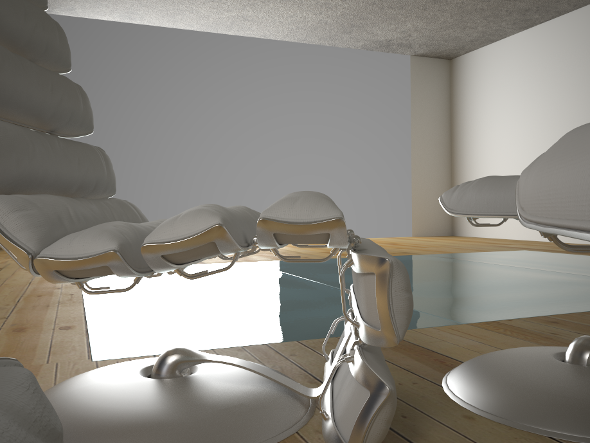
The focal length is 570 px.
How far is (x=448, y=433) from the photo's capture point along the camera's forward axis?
939 millimetres

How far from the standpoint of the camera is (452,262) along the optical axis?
3947mm

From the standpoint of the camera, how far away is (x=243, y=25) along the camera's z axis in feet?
20.8

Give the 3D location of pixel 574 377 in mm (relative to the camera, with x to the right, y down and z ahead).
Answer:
(507, 283, 1035)

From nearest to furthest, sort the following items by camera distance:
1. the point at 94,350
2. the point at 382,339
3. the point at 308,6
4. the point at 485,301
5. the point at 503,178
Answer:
the point at 382,339 < the point at 503,178 < the point at 94,350 < the point at 485,301 < the point at 308,6

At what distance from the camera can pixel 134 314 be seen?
2.04 metres

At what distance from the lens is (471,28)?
6439mm

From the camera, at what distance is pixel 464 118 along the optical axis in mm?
7550

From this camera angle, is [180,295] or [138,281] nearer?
[138,281]

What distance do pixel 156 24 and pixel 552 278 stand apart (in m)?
5.08

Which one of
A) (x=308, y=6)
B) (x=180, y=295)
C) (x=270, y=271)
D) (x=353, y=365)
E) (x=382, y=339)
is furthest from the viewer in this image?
(x=308, y=6)

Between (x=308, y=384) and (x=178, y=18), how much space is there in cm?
567

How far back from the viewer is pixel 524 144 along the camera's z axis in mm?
6553

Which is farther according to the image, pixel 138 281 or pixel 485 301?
pixel 485 301

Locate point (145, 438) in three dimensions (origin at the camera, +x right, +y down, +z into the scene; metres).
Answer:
(-0.22, 0.32, 0.86)

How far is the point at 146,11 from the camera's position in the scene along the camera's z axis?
5904mm

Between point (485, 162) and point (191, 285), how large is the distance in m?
5.38

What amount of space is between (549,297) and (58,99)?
2.01m

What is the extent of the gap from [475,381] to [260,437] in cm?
45

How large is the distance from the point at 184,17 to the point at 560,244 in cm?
617

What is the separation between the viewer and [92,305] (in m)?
2.24

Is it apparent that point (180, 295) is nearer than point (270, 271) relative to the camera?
Yes

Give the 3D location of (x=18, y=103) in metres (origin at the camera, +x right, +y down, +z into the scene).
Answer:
(-0.50, -0.22, 1.04)
